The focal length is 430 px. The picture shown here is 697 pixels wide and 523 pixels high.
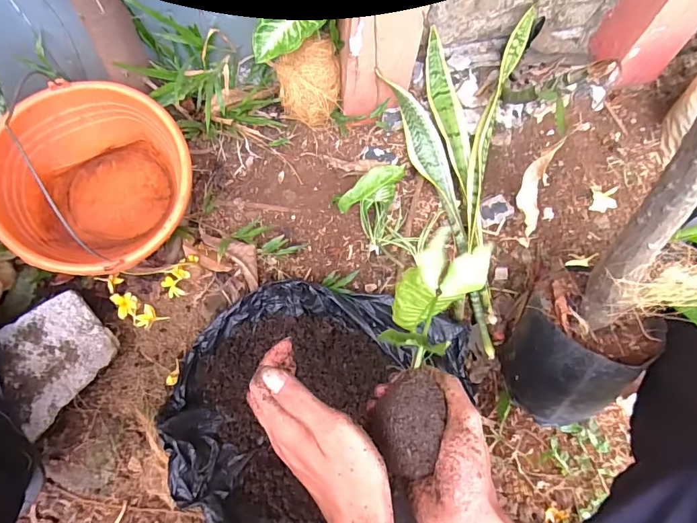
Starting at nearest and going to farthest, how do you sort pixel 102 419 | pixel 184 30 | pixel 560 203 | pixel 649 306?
pixel 649 306, pixel 102 419, pixel 184 30, pixel 560 203

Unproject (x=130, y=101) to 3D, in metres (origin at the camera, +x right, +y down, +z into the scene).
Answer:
(-0.294, -0.216, 0.561)

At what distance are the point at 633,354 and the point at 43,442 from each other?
76.6cm

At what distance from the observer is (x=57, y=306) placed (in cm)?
54.4

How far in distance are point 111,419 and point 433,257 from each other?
0.500 metres

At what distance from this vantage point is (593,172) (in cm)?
77.3

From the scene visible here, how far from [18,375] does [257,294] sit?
1.018ft

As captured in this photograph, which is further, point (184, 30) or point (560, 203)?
point (560, 203)

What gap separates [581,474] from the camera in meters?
0.616

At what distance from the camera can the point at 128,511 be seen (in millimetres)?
555

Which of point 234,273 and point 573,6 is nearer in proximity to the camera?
point 234,273

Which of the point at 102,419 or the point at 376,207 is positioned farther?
the point at 376,207

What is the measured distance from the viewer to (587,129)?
80.3cm

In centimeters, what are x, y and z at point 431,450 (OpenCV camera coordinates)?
(6.0, 13.9, 31.7)

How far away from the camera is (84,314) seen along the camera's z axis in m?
0.553

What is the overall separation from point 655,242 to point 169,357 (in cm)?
62.6

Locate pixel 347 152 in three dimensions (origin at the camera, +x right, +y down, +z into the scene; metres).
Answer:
(-0.004, -0.193, 0.758)

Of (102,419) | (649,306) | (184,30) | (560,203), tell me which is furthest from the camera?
(560,203)

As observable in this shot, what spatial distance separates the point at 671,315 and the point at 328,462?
0.448 metres

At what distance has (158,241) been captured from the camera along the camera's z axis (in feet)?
1.767

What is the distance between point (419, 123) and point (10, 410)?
697mm

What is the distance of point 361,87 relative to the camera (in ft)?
2.285

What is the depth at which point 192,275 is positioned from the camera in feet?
2.155
